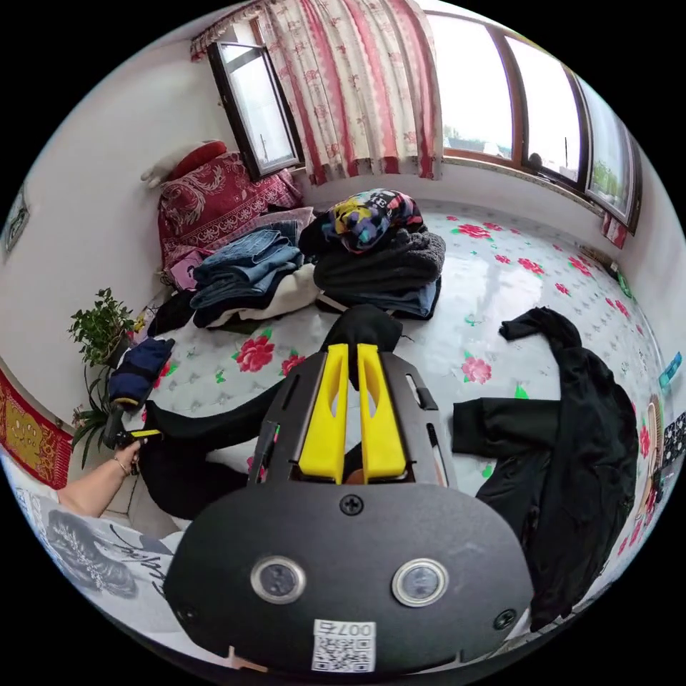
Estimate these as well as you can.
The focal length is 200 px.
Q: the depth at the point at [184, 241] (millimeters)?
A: About 978 millimeters.
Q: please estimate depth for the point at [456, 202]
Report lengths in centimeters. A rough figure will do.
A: It's about 111 centimeters away.
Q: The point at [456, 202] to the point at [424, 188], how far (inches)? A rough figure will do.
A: Estimated: 10 inches.
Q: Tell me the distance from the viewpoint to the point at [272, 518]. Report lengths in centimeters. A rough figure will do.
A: Looks like 4 centimeters.
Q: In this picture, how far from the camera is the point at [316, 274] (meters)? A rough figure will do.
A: About 0.59 meters from the camera.
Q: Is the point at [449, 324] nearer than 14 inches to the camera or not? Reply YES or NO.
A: NO
